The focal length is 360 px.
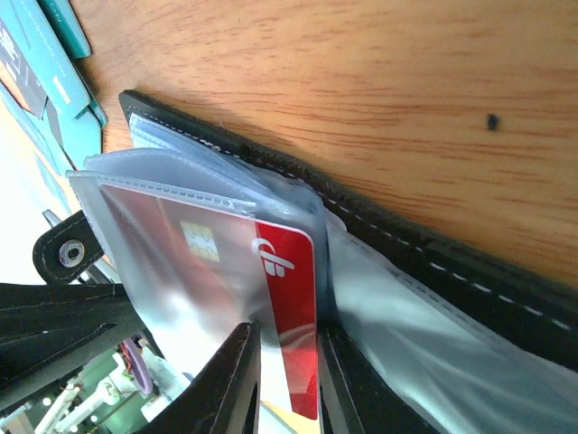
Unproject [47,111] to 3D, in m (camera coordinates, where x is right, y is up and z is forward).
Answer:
(-0.129, 0.055, 0.190)

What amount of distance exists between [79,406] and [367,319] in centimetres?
154.2

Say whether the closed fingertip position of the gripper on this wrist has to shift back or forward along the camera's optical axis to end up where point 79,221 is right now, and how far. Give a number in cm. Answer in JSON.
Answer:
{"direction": "forward", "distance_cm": 2.2}

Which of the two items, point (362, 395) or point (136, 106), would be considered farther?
point (136, 106)

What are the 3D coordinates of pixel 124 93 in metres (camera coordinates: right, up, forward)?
(-0.049, 0.036, 0.106)

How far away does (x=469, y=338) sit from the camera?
5.2cm

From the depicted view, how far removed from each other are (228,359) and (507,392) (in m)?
0.05

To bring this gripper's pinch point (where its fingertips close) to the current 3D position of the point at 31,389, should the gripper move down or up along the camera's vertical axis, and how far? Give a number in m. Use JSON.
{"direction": "down", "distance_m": 0.023}

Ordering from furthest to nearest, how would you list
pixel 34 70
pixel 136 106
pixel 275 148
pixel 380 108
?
pixel 34 70 → pixel 136 106 → pixel 275 148 → pixel 380 108

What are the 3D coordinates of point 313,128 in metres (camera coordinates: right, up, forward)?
(0.005, 0.015, 0.062)

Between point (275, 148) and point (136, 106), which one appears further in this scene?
point (136, 106)

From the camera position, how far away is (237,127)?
0.258ft

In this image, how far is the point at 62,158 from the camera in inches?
9.32

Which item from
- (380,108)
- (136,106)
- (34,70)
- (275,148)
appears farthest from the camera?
(34,70)

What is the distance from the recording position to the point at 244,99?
0.236ft

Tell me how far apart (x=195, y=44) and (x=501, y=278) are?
0.230 ft

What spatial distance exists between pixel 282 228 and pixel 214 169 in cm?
2.1

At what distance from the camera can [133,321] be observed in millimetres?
118

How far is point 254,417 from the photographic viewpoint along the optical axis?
0.278 feet

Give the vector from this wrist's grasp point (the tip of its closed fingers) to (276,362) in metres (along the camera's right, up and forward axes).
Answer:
(-0.003, -0.007, 0.004)

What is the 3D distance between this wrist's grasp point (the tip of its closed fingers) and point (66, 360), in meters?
0.07

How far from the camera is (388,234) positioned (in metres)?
0.06

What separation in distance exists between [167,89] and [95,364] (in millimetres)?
1493

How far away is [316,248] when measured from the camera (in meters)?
0.07

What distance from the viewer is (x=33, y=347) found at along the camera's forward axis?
113 millimetres

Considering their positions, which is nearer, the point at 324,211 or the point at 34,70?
the point at 324,211

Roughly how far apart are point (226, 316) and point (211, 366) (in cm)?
3.0
